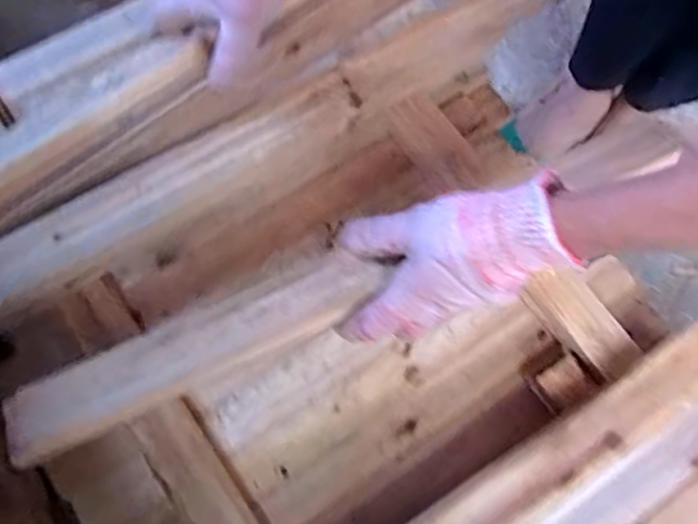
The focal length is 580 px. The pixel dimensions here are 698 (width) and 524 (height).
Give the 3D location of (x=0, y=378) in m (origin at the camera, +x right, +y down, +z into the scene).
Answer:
(-0.288, 0.096, 0.492)

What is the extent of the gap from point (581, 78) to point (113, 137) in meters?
0.503

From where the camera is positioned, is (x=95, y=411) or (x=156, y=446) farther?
(x=156, y=446)

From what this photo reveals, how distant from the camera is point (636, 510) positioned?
41.5 centimetres

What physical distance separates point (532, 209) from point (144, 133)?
301 mm

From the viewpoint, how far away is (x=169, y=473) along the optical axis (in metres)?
0.447

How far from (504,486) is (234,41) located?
0.382m

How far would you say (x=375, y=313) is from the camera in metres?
0.375

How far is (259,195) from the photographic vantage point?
54.1cm

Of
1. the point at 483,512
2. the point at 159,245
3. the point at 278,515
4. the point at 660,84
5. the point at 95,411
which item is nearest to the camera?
the point at 95,411

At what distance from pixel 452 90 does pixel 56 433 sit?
45.3 cm

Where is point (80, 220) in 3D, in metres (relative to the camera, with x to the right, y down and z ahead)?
(-0.200, -0.031, 0.442)

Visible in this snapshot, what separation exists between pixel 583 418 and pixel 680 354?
0.097m

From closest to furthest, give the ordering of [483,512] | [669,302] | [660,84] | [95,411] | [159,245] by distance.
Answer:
[95,411] < [483,512] < [159,245] < [660,84] < [669,302]

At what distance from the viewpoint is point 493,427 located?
1.594 ft

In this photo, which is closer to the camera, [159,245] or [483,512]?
[483,512]

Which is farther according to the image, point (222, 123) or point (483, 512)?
point (222, 123)

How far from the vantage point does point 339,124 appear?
0.490 metres

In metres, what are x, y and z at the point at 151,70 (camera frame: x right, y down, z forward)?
(-0.151, -0.146, 0.451)

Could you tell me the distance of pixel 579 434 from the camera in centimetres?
42.9

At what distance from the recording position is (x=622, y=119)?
71.3 centimetres

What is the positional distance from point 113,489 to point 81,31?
42.5cm

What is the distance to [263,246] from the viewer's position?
0.529 metres
